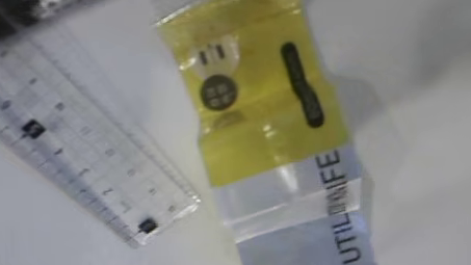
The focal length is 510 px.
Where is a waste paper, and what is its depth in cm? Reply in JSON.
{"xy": [279, 153], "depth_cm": 13.6}
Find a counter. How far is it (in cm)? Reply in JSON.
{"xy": [8, 258], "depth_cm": 17.5}
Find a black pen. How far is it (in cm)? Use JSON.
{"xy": [0, 12], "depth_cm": 13.0}
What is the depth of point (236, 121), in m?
0.144
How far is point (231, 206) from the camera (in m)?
0.138
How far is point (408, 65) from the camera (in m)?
0.159
